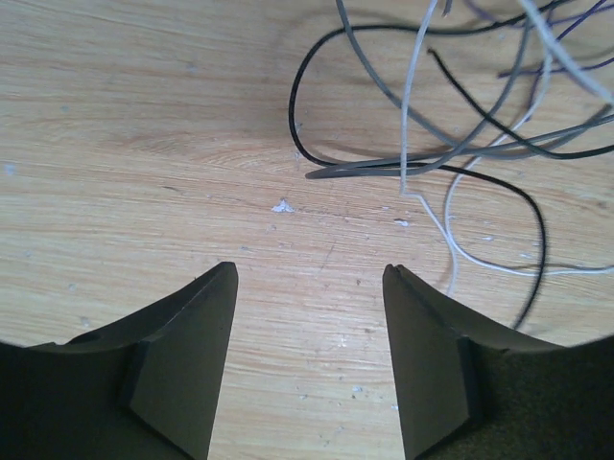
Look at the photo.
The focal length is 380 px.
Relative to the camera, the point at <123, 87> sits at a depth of 7.2 inches.
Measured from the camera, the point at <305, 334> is 9.1 inches away.
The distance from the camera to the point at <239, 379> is 9.4 inches.
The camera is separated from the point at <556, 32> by 7.2 inches.
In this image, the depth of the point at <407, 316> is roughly 4.2 inches.
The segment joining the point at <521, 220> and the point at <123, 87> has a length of 8.8 inches.
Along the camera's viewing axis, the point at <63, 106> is 7.2 inches out.
